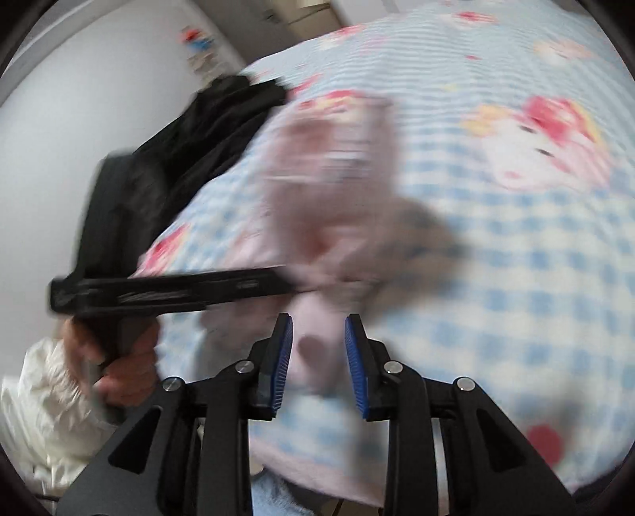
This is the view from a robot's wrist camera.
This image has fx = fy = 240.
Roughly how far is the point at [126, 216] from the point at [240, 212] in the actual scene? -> 33.9 centimeters
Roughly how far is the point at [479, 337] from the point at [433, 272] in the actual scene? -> 5.1 centimeters
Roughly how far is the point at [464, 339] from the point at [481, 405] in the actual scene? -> 6.5 centimeters
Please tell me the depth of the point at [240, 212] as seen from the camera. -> 28.2 centimeters
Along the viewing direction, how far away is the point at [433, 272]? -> 14.2 centimeters
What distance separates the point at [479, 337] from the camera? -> 10.9 centimeters
